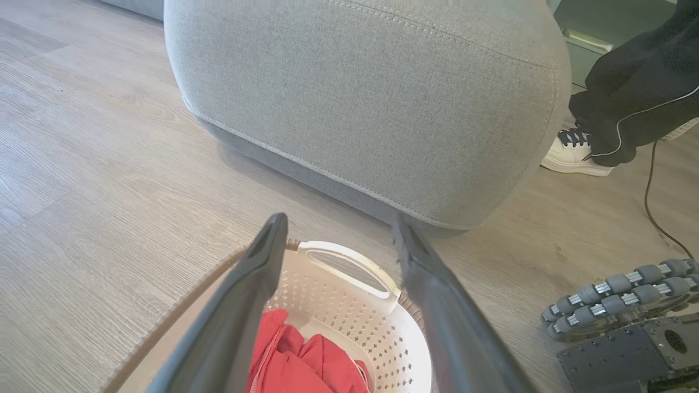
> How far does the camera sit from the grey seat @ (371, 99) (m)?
approx. 0.306 metres
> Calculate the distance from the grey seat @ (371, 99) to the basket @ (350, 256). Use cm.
approx. 17.7 centimetres
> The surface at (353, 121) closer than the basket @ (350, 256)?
no
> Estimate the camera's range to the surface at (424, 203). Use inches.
approx. 14.4 inches
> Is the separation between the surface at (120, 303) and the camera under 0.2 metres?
no
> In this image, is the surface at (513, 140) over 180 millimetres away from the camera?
yes
